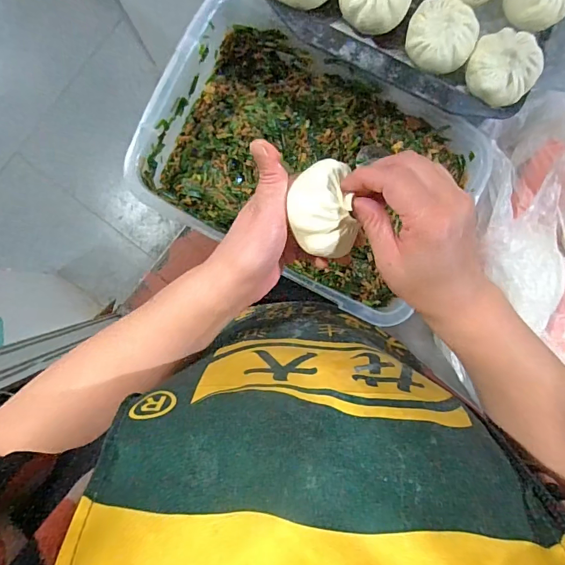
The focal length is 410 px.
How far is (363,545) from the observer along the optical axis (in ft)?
0.589

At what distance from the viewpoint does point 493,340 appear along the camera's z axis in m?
0.290

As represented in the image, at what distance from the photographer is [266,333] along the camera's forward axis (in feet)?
1.138

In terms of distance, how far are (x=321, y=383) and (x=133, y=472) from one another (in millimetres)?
121

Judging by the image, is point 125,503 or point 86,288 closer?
point 125,503

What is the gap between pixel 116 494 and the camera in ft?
0.586

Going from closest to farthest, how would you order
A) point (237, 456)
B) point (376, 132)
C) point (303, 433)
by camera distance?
point (237, 456)
point (303, 433)
point (376, 132)

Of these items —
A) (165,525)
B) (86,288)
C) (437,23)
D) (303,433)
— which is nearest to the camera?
(165,525)

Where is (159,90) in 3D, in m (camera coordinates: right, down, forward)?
(-0.126, -0.196, 0.430)

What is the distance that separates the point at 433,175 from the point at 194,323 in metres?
0.195

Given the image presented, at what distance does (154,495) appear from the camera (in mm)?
181

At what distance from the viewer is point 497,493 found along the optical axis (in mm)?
206

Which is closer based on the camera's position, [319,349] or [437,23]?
[319,349]

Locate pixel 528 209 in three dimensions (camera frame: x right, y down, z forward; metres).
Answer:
(0.280, -0.083, 0.455)

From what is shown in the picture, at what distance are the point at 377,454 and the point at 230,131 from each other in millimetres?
415

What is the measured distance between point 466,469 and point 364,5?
40.8 cm

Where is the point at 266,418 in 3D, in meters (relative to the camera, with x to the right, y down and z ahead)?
(-0.009, 0.076, 0.228)

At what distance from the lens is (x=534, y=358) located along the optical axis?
0.291 meters

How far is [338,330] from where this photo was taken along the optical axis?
13.84 inches

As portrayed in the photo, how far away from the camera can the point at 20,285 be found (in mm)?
1180

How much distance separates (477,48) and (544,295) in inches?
10.81

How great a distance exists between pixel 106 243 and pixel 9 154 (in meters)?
0.463
